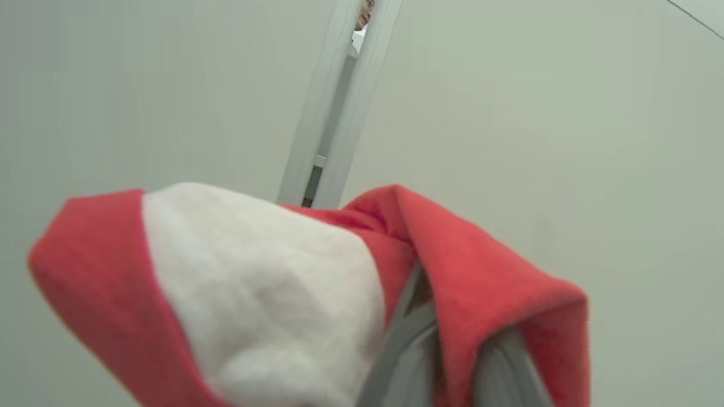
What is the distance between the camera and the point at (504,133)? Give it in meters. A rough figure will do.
roughly 0.67 meters
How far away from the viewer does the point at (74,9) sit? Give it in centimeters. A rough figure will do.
roughly 55 centimeters
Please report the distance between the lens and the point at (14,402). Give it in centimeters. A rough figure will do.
roughly 57 centimeters
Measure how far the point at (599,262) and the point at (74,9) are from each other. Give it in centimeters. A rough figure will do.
roughly 85 centimeters
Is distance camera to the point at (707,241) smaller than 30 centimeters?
nope
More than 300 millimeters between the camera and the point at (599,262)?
yep
